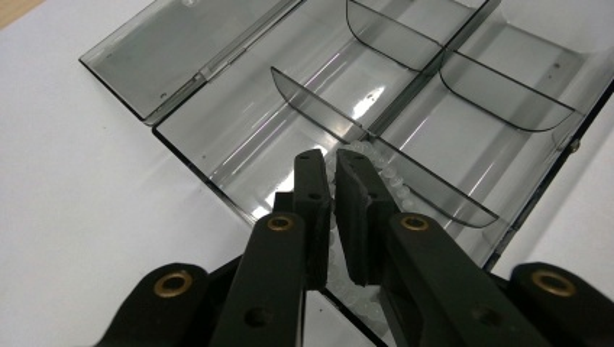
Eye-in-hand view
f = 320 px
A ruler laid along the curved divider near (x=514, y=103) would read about 57 mm.
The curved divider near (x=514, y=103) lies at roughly 143 mm from the camera.
